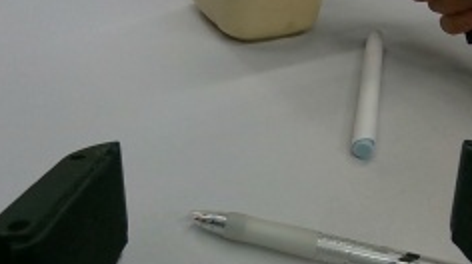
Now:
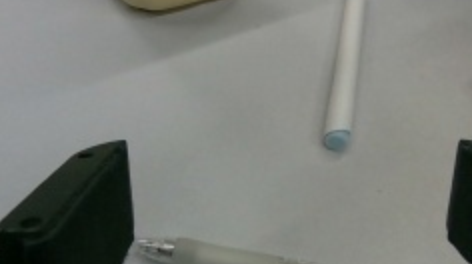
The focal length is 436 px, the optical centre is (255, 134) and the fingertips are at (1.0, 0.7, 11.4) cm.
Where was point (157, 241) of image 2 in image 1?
[211, 213]
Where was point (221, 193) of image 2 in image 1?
[264, 184]
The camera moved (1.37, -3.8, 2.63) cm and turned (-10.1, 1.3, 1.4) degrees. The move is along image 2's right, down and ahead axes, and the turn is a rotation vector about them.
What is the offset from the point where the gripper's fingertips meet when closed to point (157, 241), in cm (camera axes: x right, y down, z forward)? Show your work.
Same point in image 1: (211, 213)
Lens distortion: small
Corrected for the turn = (211, 213) rotated by (10.1, -1.3, -1.4) degrees = (203, 137)
Shift in y = 137 - 241 = -104 px
Pixels from centre = 137 - 134 = 3 px
Depth = (focal length · move down - pixels from centre · move ahead) / shift = (436 · (-3.8) - 3 · 2.63) / (-104) = (-1656.8 - 7.89) / (-104) = -1664.69 / (-104) = 16.0 cm
Right of the camera = (x - centre x) · depth / focal length = (157 - 255) · 16.0 / 436 = -3.6 cm
Down from the camera = (y - centre y) · depth / focal length = (241 - 134) · 16.0 / 436 = 3.9 cm
From the fingertips = (right, down, depth) - fingertips = (-3.6, 3.9, 16.0) - (1.0, 0.7, 11.4) = (-4.6, 3.2, 4.6) cm
Between the fingers? no
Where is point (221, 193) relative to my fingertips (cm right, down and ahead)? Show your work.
Same point in image 1: (264, 184)
Lens distortion: small
Corrected for the turn = (264, 184) rotated by (10.1, -1.3, -1.4) degrees = (254, 107)
Shift in y = 107 - 193 = -86 px
Pixels from centre = 107 - 134 = -27 px
Depth = (focal length · move down - pixels from centre · move ahead) / shift = (436 · (-3.8) - (-27) · 2.63) / (-86) = (-1656.8 - (-71.01)) / (-86) = -1585.79 / (-86) = 18.4 cm
Right of the camera = (x - centre x) · depth / focal length = (221 - 255) · 18.4 / 436 = -1.4 cm
Down from the camera = (y - centre y) · depth / focal length = (193 - 134) · 18.4 / 436 = 2.5 cm
From the fingertips = (right, down, depth) - fingertips = (-1.4, 2.5, 18.4) - (1.0, 0.7, 11.4) = (-2.4, 1.8, 7.0) cm
Between the fingers? no
